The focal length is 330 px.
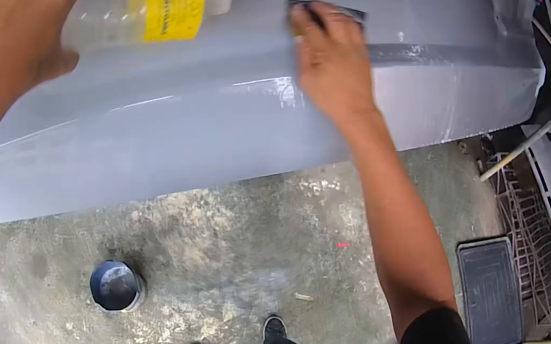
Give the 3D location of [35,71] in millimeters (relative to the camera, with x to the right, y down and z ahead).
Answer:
(-161, -75, 175)

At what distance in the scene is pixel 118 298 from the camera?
3.945 ft

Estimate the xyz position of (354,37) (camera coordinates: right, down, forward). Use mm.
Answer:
(99, -169, 379)

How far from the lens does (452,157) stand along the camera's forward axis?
6.446ft

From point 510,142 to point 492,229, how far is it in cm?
59.7

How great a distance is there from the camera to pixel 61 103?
33.2 cm

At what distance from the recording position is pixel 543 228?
176.5 cm

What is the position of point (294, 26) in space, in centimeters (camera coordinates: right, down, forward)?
(2.6, -18.3, 38.6)

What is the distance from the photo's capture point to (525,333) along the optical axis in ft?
4.93

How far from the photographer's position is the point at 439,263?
0.34 metres

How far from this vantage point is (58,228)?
1.48 m

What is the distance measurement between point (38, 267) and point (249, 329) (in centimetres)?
115.3

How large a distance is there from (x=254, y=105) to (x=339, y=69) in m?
0.12

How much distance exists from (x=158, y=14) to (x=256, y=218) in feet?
4.73

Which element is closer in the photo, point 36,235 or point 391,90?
point 391,90

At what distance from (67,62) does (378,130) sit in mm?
325

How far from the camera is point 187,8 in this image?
24.8 centimetres

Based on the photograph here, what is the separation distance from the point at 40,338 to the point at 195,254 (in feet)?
3.17

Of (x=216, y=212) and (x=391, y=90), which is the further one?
(x=216, y=212)

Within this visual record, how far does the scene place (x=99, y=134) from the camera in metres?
0.38
